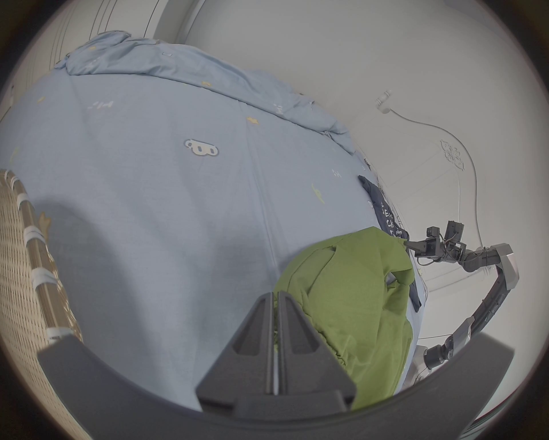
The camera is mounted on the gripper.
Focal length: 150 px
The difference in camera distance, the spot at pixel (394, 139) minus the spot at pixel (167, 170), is 25.5 in.
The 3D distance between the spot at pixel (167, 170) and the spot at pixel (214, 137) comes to 4.2 in.
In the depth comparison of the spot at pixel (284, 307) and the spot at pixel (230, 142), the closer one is the spot at pixel (284, 307).
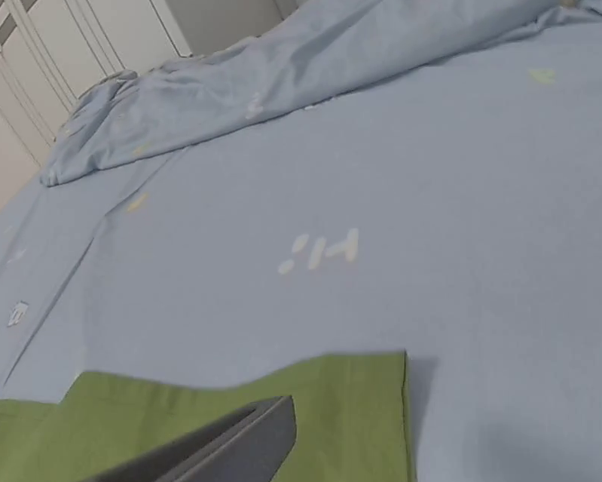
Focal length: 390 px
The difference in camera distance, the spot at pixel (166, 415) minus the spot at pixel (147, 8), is -35.4 in.
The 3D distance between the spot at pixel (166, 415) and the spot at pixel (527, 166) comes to 9.2 in.
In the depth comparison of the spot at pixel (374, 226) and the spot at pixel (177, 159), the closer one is the spot at pixel (374, 226).
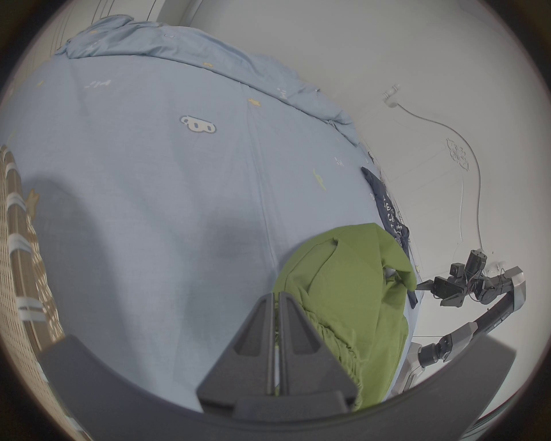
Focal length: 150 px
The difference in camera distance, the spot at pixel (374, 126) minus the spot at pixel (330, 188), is 23.1 in.
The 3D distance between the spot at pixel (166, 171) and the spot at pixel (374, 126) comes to 53.1 in.
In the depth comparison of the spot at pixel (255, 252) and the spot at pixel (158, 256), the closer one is the spot at pixel (158, 256).
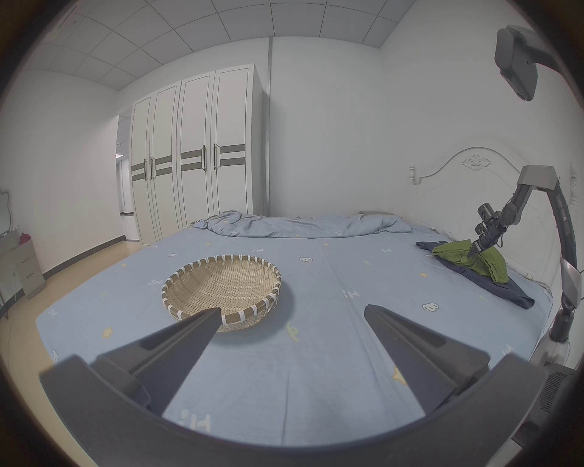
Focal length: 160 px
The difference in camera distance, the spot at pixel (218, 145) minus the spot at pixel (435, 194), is 9.1 in.
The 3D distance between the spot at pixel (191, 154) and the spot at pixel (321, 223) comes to 52.8 in.
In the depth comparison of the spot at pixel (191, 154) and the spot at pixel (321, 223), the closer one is the spot at pixel (321, 223).
